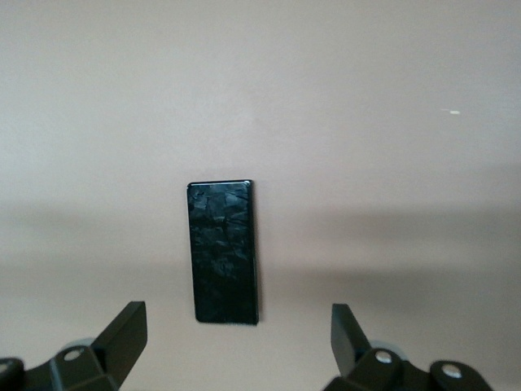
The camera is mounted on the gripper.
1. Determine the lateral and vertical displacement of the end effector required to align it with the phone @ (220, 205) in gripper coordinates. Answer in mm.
33 millimeters to the left, 30 millimeters up
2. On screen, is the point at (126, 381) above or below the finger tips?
below
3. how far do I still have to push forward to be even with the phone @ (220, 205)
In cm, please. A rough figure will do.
18 centimeters
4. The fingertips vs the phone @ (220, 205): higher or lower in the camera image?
lower
